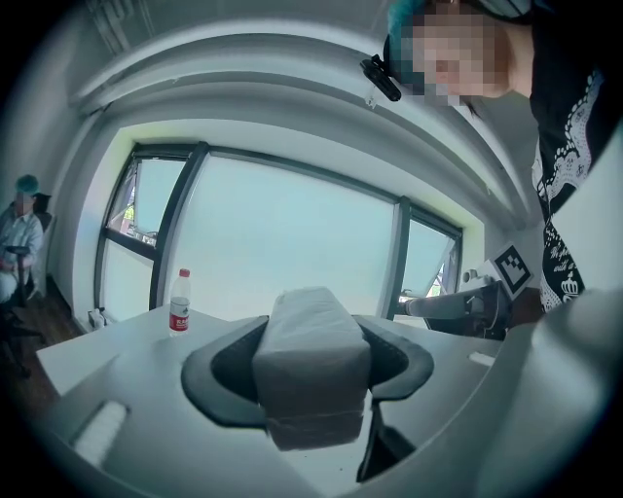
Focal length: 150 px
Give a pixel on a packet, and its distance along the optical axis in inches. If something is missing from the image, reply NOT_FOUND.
(311, 360), 2.4 inches
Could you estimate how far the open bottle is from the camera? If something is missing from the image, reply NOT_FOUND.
NOT_FOUND
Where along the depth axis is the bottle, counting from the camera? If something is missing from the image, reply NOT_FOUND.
12.9 inches
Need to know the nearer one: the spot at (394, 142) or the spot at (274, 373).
the spot at (274, 373)
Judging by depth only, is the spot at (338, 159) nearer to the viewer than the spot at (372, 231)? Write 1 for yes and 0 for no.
1
